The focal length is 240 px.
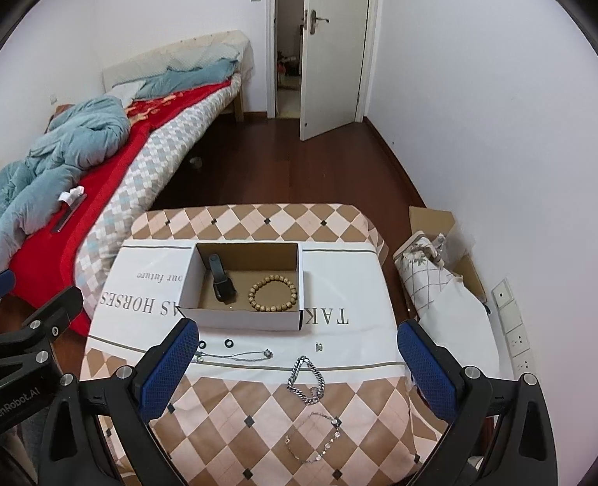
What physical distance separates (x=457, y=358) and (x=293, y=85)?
12.968 ft

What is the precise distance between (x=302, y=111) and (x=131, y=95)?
5.052ft

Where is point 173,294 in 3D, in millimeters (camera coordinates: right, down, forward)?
(-230, 92, 390)

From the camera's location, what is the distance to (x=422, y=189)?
3.990ft

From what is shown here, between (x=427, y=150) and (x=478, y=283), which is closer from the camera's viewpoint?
(x=478, y=283)

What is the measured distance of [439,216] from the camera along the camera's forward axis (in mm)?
880

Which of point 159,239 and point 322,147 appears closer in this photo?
point 159,239

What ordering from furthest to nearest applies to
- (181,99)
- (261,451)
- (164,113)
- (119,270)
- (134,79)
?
(134,79)
(181,99)
(164,113)
(119,270)
(261,451)

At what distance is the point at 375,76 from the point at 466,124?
4.567 feet

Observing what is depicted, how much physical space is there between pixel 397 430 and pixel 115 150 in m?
1.11

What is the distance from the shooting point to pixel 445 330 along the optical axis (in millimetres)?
597

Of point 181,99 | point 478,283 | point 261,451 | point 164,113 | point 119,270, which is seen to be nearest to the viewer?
point 261,451

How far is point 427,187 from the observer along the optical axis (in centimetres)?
115.9

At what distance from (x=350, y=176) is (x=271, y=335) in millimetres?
1304

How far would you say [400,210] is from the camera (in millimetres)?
1284

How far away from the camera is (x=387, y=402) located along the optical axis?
277mm

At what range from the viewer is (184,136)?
34.69 inches

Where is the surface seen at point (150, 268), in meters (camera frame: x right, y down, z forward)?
(-0.306, 0.049, 0.424)

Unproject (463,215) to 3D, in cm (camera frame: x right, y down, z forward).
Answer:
(70.2, -12.5, 84.8)

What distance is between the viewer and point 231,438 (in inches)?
9.45

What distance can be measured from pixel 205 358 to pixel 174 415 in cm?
11.0

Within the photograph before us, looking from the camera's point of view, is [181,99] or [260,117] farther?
[260,117]

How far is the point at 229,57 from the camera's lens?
152.8cm
